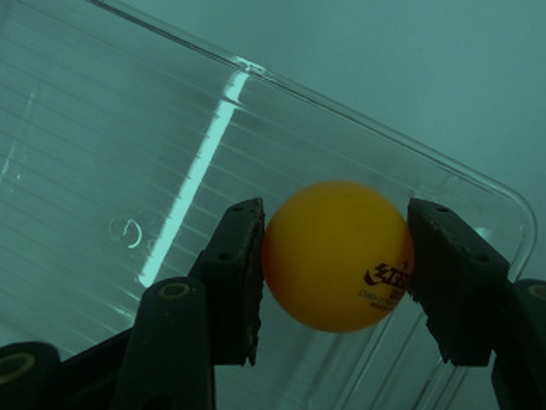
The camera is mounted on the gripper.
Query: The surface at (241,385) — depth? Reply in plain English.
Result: Maybe 7.1 inches.
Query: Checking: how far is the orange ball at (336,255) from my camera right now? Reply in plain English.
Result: Approximately 3.0 inches.
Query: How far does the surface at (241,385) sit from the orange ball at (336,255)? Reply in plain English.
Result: It's about 5.2 inches.
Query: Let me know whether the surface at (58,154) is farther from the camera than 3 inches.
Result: Yes.
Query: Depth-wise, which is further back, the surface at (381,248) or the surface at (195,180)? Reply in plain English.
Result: That's the surface at (195,180).
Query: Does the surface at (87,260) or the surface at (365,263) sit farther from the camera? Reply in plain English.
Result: The surface at (87,260) is deeper.
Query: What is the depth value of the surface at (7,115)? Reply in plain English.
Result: That's 7.7 inches.
